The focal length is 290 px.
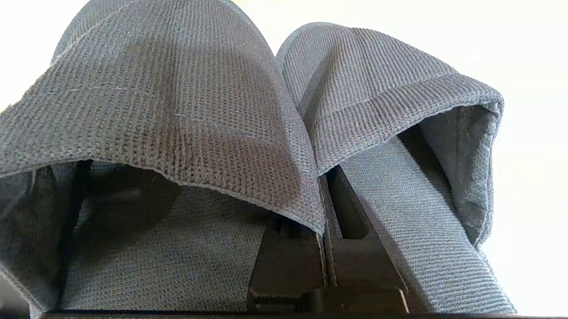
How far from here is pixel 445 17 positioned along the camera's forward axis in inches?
19.59

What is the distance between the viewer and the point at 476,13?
49.8cm

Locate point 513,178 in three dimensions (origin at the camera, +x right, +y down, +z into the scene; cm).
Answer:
(44.5, 3.8, 54.5)

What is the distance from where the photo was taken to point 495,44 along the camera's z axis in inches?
19.93

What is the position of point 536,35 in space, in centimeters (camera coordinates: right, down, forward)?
(45.2, -22.0, 50.5)

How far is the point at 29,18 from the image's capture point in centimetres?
48.7

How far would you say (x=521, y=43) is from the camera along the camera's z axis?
1.663 feet

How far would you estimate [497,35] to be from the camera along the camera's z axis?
504 millimetres

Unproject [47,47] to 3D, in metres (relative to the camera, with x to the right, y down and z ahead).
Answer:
(-0.412, -0.195, 0.496)

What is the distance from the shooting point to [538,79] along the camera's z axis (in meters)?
0.517

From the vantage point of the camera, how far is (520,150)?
1.762 feet

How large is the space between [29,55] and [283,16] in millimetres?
450

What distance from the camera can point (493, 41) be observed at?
50.5 centimetres
